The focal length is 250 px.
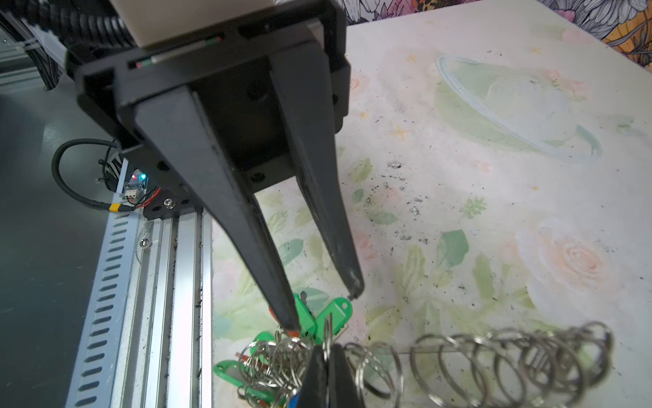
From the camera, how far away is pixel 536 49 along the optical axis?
45.9 cm

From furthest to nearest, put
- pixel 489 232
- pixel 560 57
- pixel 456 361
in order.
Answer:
pixel 560 57, pixel 489 232, pixel 456 361

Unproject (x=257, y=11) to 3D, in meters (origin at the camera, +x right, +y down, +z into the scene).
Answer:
(-0.026, -0.068, 0.097)

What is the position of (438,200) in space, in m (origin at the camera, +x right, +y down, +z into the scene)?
(0.137, -0.003, 0.302)

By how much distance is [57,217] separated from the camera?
32.0 centimetres

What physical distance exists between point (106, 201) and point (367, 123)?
14.78 inches

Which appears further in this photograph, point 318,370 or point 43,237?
point 43,237

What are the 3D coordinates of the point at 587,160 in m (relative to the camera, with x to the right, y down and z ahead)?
(0.339, -0.053, 0.322)

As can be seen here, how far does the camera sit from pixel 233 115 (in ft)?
0.325

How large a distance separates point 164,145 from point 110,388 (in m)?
0.265

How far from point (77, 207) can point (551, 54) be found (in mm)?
778

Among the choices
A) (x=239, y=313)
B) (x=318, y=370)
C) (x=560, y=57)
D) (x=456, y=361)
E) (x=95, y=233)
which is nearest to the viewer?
(x=318, y=370)

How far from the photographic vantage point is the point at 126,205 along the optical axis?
0.322m

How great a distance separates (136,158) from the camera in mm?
105

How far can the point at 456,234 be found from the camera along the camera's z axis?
27.6 centimetres

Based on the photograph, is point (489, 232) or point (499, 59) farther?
point (499, 59)

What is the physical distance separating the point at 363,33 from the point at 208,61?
20.84 inches

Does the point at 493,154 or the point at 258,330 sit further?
the point at 493,154

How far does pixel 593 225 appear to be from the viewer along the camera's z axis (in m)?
0.274

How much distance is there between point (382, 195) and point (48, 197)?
0.451 meters

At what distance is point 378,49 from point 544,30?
0.322 meters

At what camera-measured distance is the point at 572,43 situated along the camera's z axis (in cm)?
46.2

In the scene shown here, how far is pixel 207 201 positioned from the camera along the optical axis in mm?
78
